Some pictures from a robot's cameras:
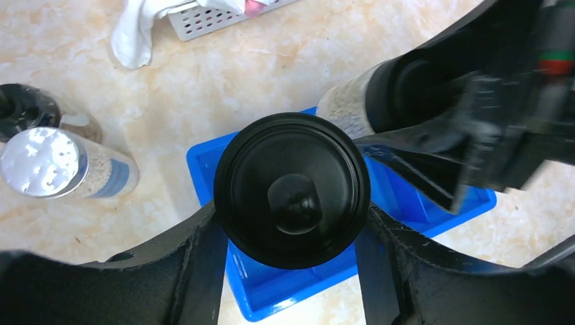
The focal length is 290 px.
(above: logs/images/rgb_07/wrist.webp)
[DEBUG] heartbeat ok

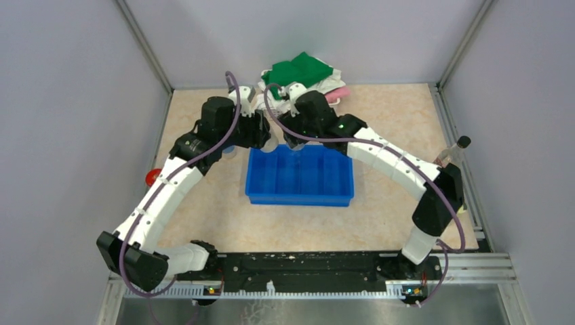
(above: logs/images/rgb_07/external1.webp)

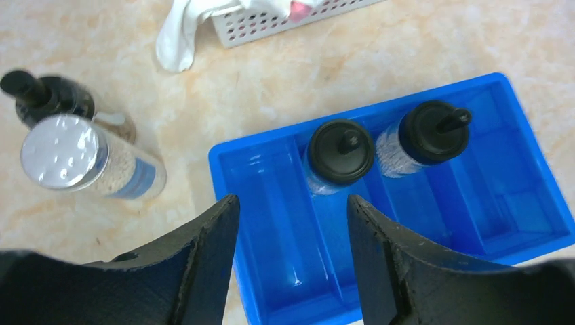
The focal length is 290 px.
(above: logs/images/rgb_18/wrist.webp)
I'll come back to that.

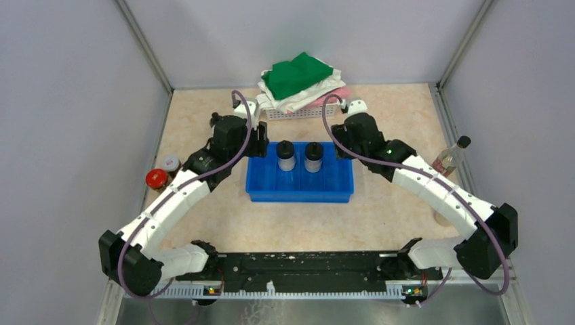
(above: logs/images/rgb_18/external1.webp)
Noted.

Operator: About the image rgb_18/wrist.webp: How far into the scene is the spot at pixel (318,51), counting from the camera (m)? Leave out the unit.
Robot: 0.418
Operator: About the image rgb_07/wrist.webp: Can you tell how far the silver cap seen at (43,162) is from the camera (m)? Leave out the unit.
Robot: 0.230
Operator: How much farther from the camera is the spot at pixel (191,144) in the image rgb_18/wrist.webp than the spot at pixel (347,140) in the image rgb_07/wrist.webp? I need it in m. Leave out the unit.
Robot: 0.263
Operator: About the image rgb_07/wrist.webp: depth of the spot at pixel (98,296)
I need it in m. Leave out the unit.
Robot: 0.048
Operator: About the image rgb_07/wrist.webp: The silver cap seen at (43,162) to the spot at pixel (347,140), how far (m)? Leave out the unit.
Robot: 0.248
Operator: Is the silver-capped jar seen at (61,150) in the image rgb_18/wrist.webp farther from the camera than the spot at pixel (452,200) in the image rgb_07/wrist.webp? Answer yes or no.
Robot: Yes
